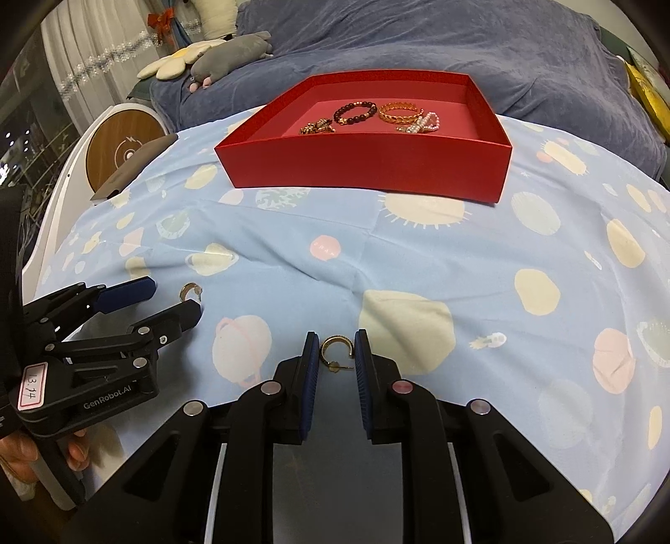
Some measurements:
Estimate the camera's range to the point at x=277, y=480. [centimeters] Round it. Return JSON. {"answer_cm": 9}
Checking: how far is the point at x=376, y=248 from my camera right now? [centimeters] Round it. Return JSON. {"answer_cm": 16}
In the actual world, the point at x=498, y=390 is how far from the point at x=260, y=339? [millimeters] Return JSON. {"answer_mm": 129}
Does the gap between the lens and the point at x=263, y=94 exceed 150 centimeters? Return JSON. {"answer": false}
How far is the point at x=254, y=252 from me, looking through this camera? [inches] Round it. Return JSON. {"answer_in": 7}
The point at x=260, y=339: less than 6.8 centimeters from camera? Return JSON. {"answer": false}
